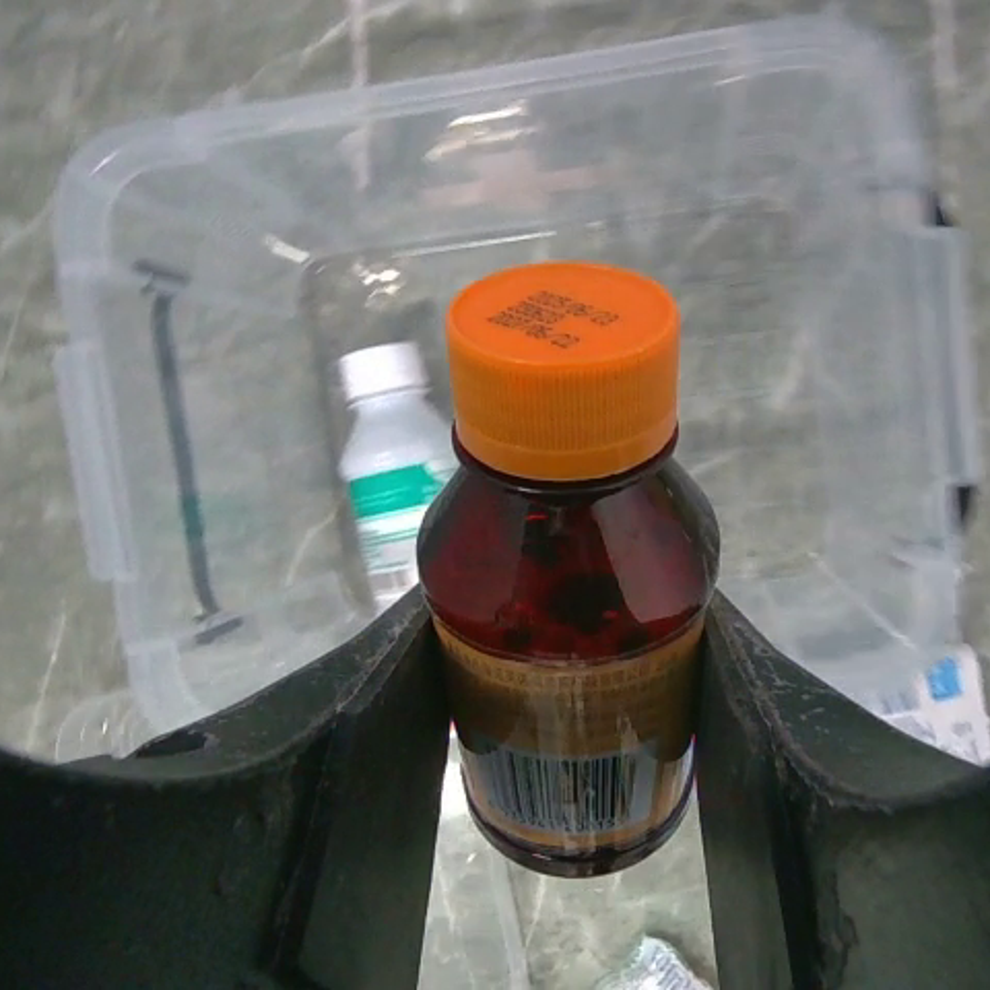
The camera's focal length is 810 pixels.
- which farther the white bottle at (397, 465) vs the brown bottle at (570, 545): the white bottle
- true width of the brown bottle at (570, 545): 4.1 centimetres
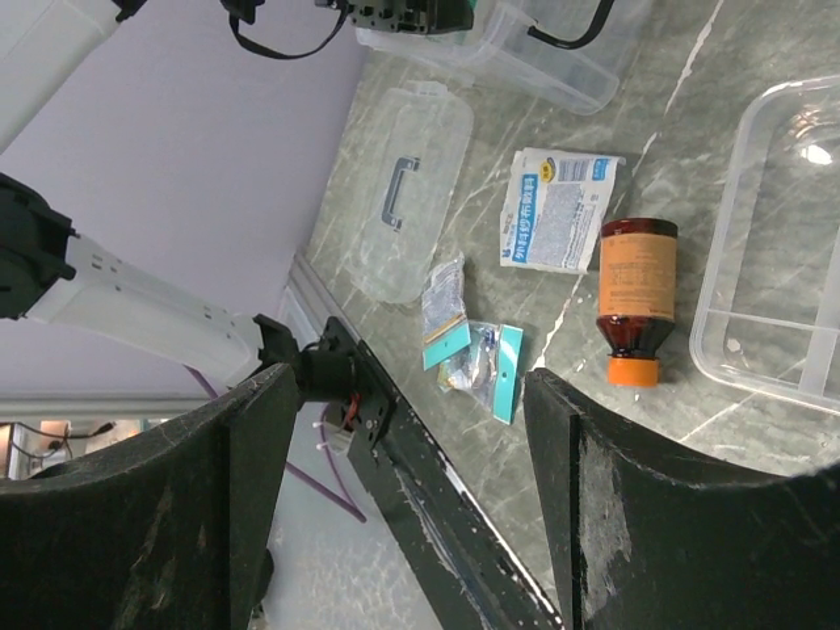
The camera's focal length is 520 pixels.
- which farther the amber bottle vs the blue-white packet at (482, 370): the blue-white packet
- true width of the amber bottle: 4.2 centimetres
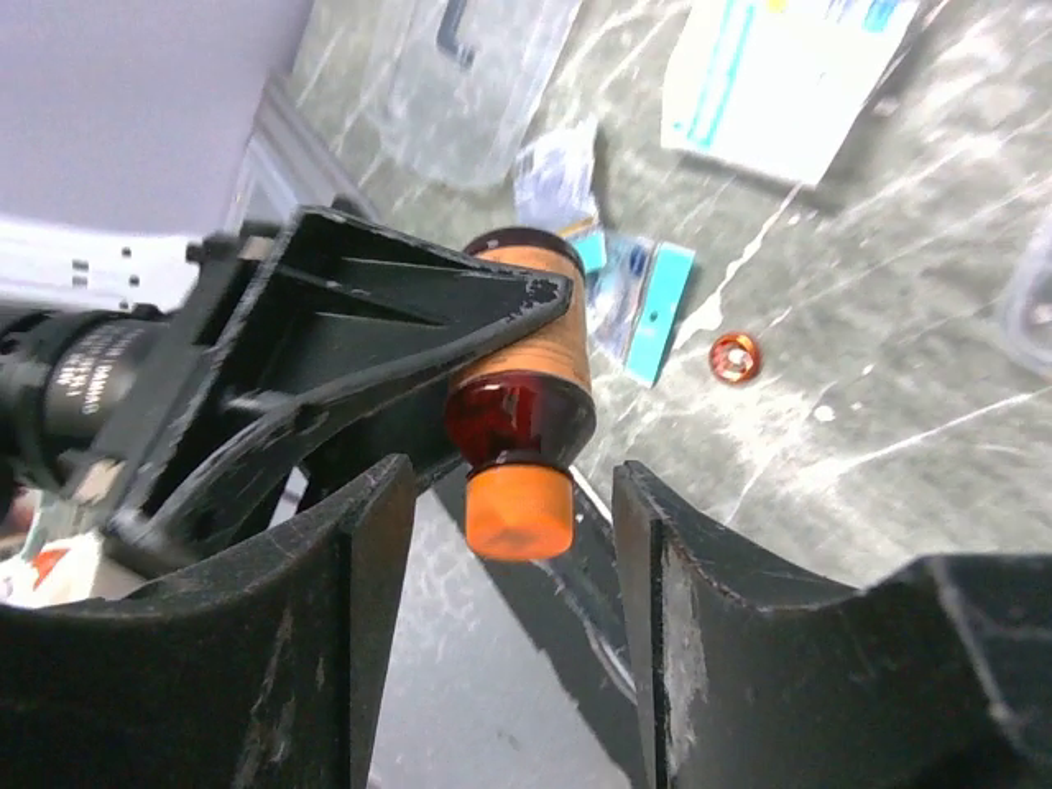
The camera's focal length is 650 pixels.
- true width of the orange cap at (520, 505): 2.8 centimetres
